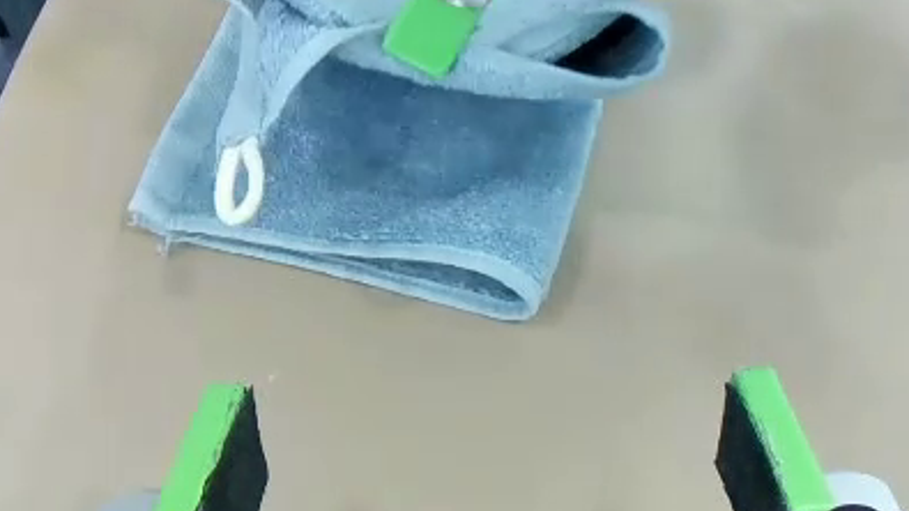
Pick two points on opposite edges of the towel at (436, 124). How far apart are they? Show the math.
Real size ≈ 18.1 cm
Opposite edges: (198, 69), (588, 159)
Size in the image = √((588 - 198)² + (159 - 69)²) = 400 px
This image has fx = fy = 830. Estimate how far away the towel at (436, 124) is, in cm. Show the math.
Depth = focal length × real size / size in the image = 830 × 18.1 / 400 = 37.6 cm
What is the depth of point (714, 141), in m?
0.374
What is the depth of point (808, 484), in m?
0.104
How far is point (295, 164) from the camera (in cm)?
33.9
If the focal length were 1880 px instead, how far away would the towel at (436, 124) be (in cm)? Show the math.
Depth = focal length × real size / size in the image = 1880 × 18.1 / 400 = 85.1 cm
